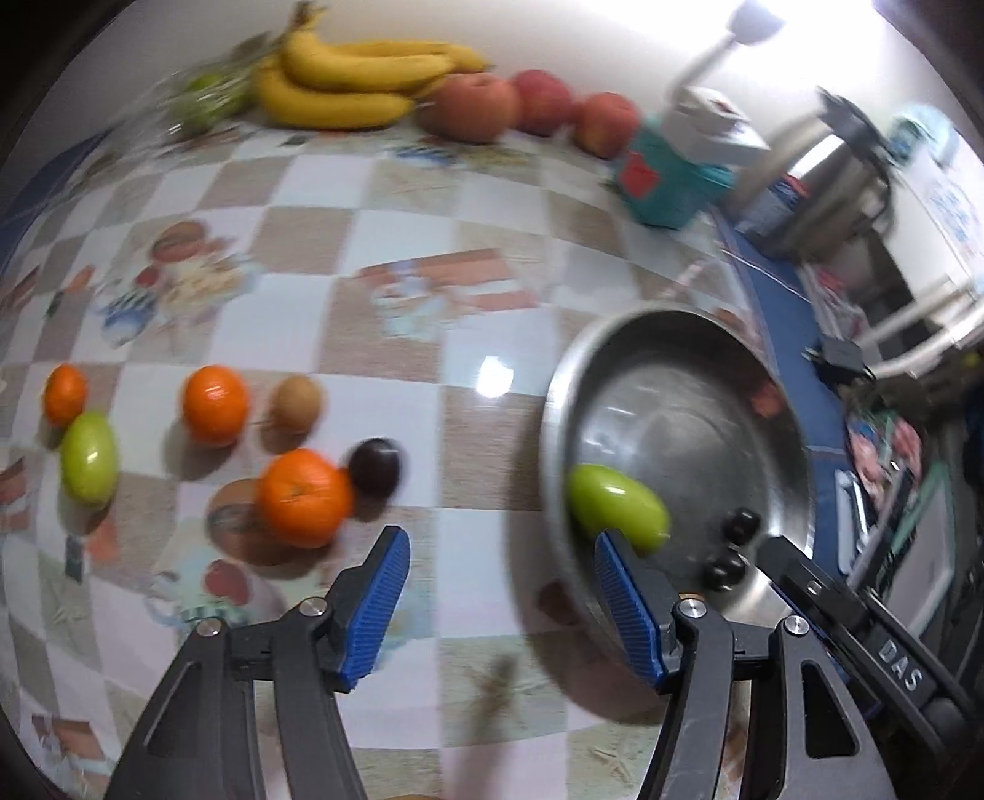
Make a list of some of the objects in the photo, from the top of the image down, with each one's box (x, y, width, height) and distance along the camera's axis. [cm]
- teal box: [614, 119, 120, 110], 24.9 cm
- metal bowl: [540, 303, 274, 349], 23.2 cm
- orange fruit: [182, 365, 67, 82], 12.6 cm
- small brown fruit: [270, 375, 52, 60], 14.7 cm
- dark purple fruit: [347, 438, 54, 62], 15.2 cm
- orange fruit: [256, 449, 98, 99], 12.7 cm
- green oval fruit: [567, 464, 103, 88], 16.6 cm
- dark purple fruit: [722, 507, 39, 40], 20.2 cm
- dark purple fruit: [702, 548, 46, 43], 18.7 cm

